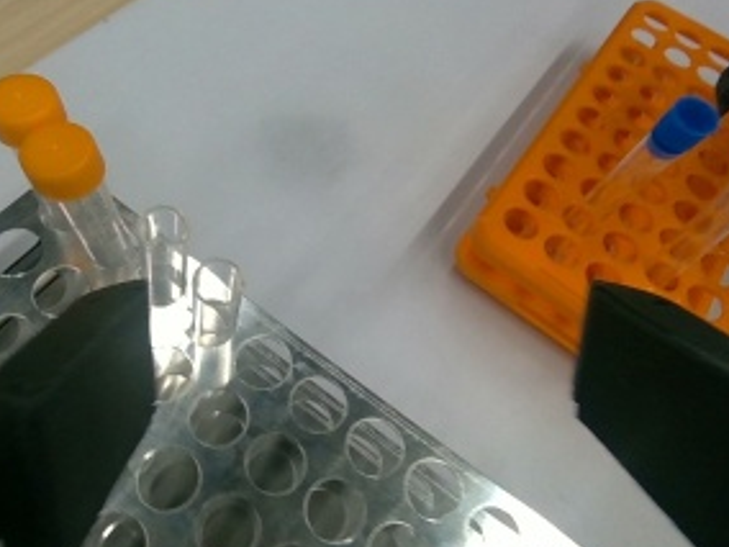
Question: Under 40cm from the camera, point <162, 399>?
Options: No | Yes
Answer: Yes

Question: Under 30cm from the camera, point <106, 512>?
Options: Yes | No
Answer: Yes

Question: Under 10cm from the camera, point <645, 75>?
Options: No | Yes
Answer: No

Question: Under 8cm from the camera, point <124, 263>?
Options: No | Yes
Answer: No

Question: Under 4cm from the camera, point <627, 312>?
Options: Yes | No
Answer: No

Question: Under 40cm from the camera, point <329, 396>?
Options: Yes | No
Answer: Yes

Question: What's the straight distance from point <106, 512> over to point <329, 396>?
Options: 14.6cm | 7.7cm | 52.4cm | 27.6cm
Answer: 7.7cm

Question: I need to know: is point <476, 543> over 10cm from the camera?
Options: No | Yes
Answer: Yes

